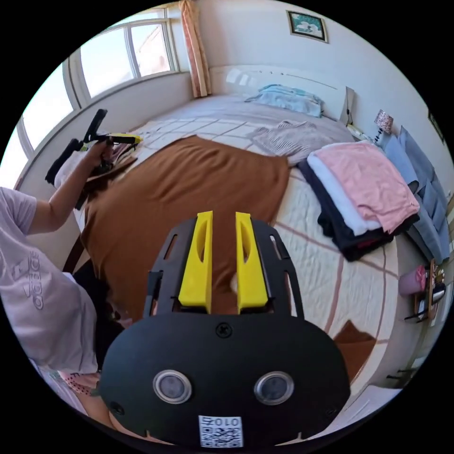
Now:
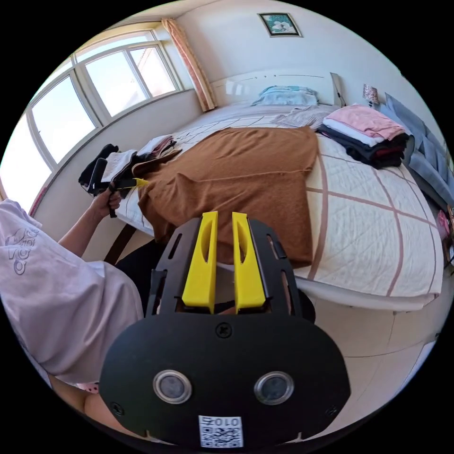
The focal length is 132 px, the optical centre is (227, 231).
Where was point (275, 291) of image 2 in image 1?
on the gripper
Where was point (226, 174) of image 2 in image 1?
[144, 238]
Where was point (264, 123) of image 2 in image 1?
[237, 135]
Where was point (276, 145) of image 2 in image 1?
[221, 194]
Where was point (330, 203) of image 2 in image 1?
hidden
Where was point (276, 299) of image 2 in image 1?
on the gripper
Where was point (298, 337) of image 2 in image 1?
on the gripper
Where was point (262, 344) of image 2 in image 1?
on the gripper
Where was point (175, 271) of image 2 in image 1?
on the gripper
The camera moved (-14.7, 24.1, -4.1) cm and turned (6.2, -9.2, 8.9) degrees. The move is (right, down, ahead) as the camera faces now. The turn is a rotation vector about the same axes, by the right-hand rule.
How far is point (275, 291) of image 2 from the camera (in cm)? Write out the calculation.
In image 1: it moves with the camera, so can't triangulate
Depth ≈ 6.3 cm
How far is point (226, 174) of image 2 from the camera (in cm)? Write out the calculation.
In image 1: (144, 238)
Lens distortion: too large to triangulate
Depth ≈ 35.7 cm
